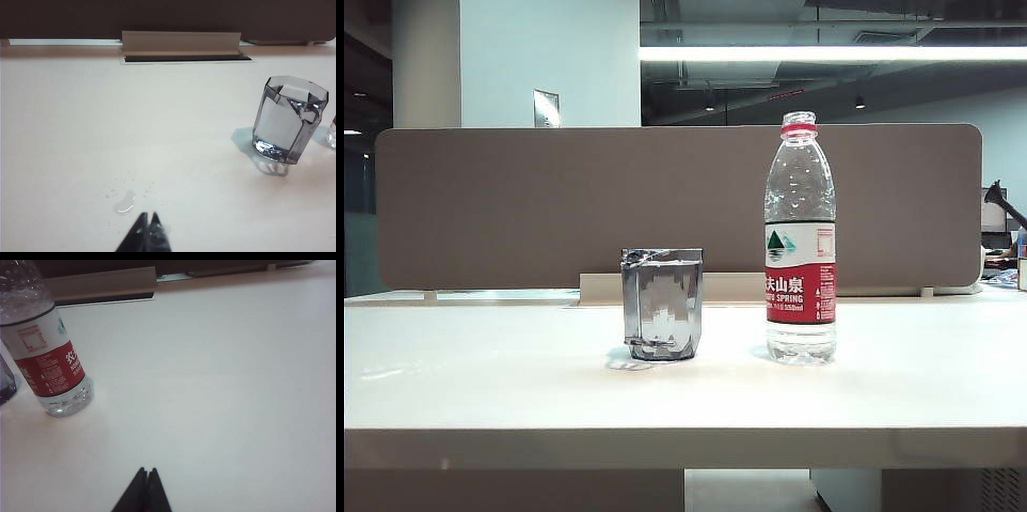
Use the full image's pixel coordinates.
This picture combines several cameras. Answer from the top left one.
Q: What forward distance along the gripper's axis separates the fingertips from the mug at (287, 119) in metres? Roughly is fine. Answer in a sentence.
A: The along-axis distance from the fingertips to the mug at (287, 119) works out to 0.20 m.
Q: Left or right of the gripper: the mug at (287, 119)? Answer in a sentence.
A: Aligning the TCP with the mug at (287, 119) requires a shift to the right.
